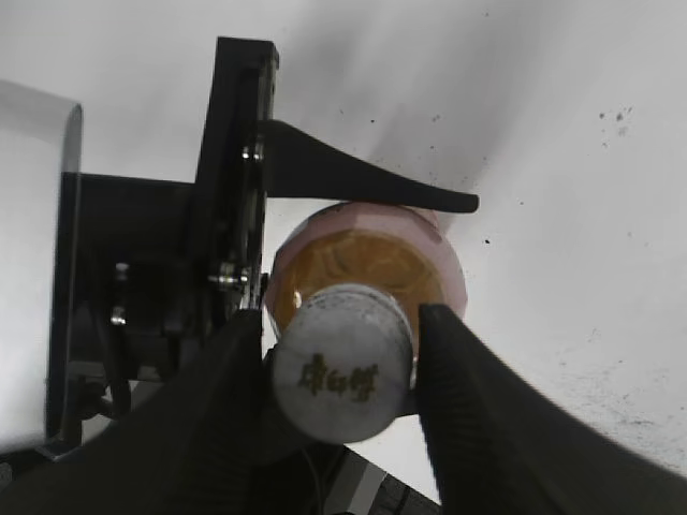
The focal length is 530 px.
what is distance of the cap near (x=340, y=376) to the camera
The cap near (x=340, y=376) sits about 10.7 cm away.
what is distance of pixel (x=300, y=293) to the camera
Pixel (x=300, y=293) sits about 15.2 cm away.
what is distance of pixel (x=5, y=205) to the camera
Pixel (x=5, y=205) sits about 9.3 cm away.
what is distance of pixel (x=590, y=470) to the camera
Pixel (x=590, y=470) sits about 6.3 cm away.
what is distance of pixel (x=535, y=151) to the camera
Pixel (x=535, y=151) sits about 30.6 cm away.
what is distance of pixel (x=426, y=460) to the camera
Pixel (x=426, y=460) sits about 34.3 cm away.
